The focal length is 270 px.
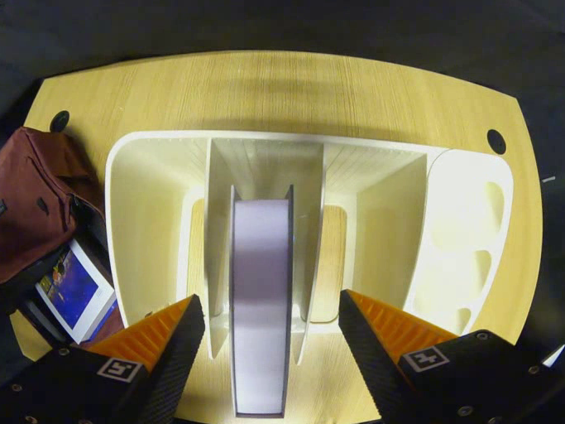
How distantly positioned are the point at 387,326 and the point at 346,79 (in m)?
0.393

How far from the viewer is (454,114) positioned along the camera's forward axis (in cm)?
36.2

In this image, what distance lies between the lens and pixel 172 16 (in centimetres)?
22.8

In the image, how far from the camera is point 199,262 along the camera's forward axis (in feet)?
1.126

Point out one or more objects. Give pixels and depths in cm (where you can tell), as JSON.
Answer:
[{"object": "bookshelf", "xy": [141, 219], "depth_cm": 24.2}, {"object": "upright book", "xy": [261, 301]}]

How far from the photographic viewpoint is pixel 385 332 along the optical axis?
0.332ft

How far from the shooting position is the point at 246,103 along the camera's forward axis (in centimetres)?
35.7

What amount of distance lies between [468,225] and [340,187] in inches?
6.12

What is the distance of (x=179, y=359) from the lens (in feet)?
0.319

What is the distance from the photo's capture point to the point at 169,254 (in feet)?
1.066

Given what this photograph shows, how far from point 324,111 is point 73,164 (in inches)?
15.41

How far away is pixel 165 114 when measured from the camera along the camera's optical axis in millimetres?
355

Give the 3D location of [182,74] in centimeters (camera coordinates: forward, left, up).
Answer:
(36.0, 16.2, 25.6)

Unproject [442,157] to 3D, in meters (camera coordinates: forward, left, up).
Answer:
(0.173, -0.124, 0.044)

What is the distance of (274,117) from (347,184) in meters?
0.162

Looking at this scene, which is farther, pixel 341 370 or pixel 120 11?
pixel 341 370

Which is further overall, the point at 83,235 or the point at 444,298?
the point at 83,235

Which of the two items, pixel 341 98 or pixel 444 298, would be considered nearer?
pixel 444 298
